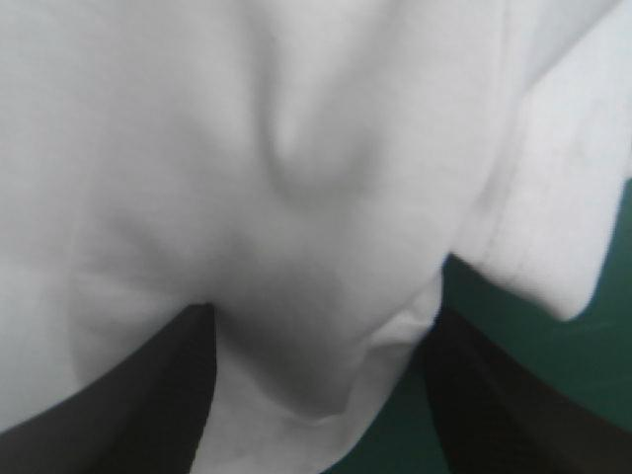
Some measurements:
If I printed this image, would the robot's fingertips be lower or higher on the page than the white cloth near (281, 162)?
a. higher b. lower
b.
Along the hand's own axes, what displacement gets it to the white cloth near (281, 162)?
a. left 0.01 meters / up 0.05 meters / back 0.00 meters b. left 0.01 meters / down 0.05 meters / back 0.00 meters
a.
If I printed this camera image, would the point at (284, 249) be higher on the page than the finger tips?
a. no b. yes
b.
